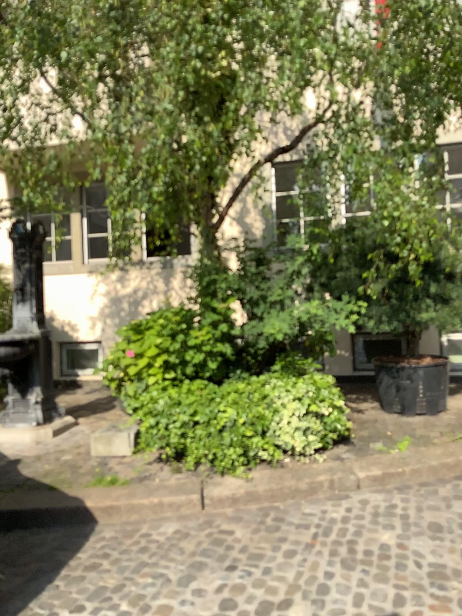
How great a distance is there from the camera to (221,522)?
3109 millimetres

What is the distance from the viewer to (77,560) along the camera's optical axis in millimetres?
2766

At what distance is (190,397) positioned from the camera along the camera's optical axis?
3.88m

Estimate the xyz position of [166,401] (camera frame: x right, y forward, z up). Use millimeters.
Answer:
(-506, 3869, -734)

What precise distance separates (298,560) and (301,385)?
1.47 m

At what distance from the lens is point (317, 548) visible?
107 inches

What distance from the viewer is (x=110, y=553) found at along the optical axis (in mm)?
2818

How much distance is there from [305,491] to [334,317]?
1.56 m

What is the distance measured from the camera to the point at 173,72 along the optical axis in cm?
309

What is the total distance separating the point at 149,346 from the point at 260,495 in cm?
151

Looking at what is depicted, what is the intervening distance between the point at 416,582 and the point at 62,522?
2.20 meters

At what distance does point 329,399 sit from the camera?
4.04m

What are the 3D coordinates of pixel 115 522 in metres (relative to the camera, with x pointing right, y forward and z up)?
(-0.74, 3.22, -1.38)

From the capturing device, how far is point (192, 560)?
2.69 meters

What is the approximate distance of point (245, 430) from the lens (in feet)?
12.1

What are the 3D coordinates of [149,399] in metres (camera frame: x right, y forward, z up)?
(-0.65, 3.94, -0.73)
